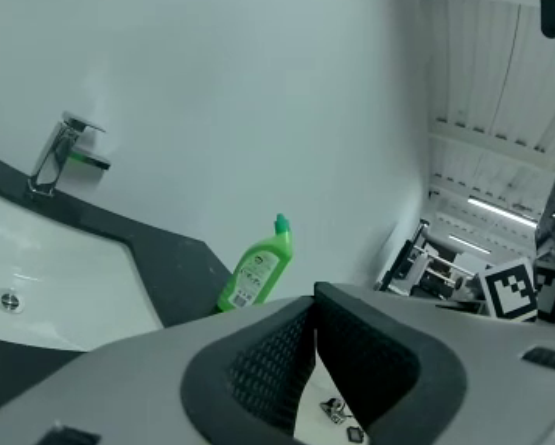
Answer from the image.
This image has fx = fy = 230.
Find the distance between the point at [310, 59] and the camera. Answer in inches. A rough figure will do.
29 inches

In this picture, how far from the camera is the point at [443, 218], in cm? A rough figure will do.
456 centimeters

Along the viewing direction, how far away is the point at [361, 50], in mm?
882 millimeters

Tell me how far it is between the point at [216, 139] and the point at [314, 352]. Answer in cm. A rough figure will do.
66 centimeters

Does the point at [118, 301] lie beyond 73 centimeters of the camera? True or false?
false

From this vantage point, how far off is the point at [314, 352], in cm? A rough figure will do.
11 centimeters

